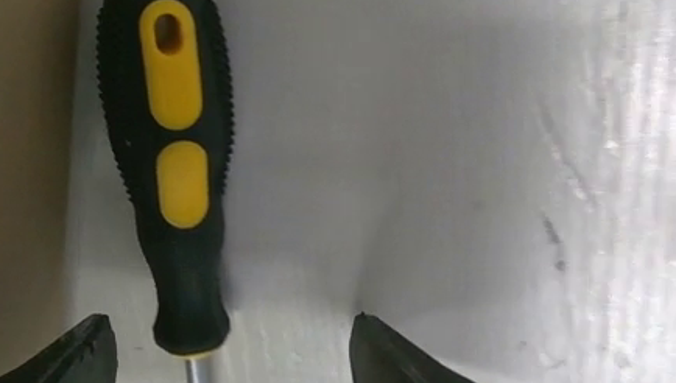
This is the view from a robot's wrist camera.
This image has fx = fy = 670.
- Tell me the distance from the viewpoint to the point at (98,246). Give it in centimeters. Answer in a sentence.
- The distance between the lens and the point at (98,246) is 16.0 centimeters.
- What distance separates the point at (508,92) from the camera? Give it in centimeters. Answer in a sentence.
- The camera sees the point at (508,92) at a depth of 13.4 centimeters.
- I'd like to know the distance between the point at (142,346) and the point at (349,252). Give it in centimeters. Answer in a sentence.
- In the real scene, the point at (142,346) and the point at (349,252) are separated by 6.2 centimeters, point to point.
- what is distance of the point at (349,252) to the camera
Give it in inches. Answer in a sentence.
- The distance from the camera to the point at (349,252) is 5.9 inches.
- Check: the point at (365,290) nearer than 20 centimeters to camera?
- Yes
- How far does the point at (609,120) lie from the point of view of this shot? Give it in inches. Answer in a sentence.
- Seen from the camera, the point at (609,120) lies at a depth of 5.2 inches.
